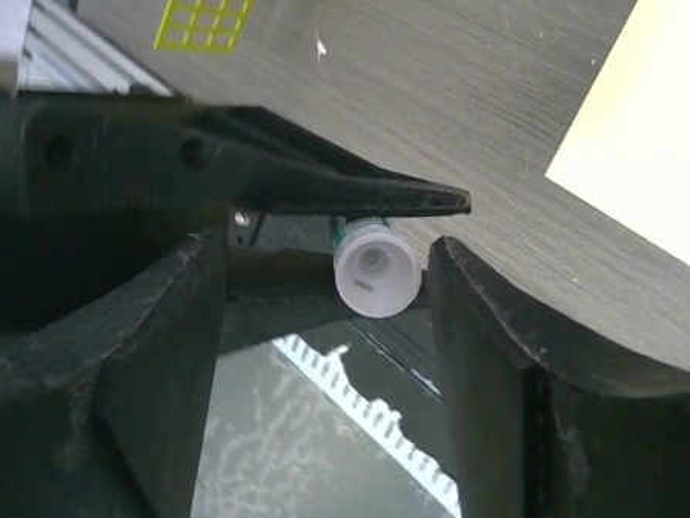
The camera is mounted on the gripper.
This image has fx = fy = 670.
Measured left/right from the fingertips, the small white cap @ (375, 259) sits 1.2 cm to the right.
